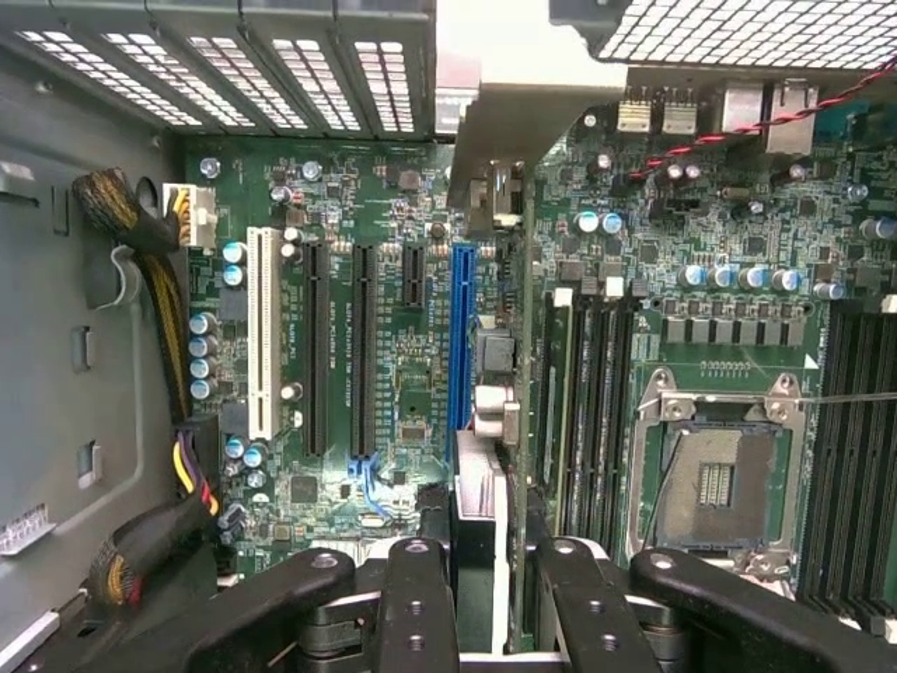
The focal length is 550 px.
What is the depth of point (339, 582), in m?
0.097
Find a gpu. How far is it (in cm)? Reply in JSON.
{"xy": [480, 513], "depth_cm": 11.9}
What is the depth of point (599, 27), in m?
0.120
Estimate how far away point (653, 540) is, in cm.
24.5
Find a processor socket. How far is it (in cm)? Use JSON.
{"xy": [714, 484], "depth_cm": 24.4}
